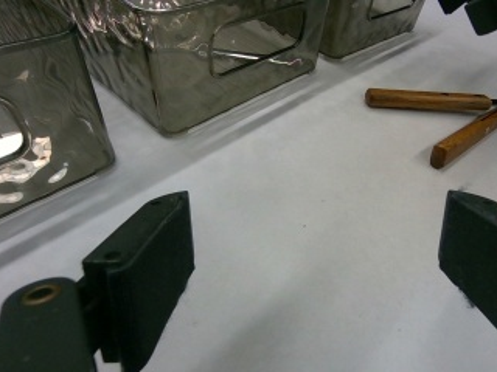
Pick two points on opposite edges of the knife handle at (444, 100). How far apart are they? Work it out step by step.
True size ≈ 10.0 cm
Endpoints: (365, 97), (491, 103)
Size in the image = √((491 − 365)² + (103 − 97)²) = 126 px
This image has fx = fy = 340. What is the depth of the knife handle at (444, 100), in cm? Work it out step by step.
Distance from the camera = focal length × true size ÷ size in the image = 340 × 10.0 ÷ 126 = 27.0 cm
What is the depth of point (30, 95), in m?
0.135
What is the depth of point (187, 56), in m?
0.181
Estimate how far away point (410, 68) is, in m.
0.318
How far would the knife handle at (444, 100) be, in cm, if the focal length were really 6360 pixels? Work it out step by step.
Distance from the camera = focal length × true size ÷ size in the image = 6360 × 10.0 ÷ 126 = 504.8 cm
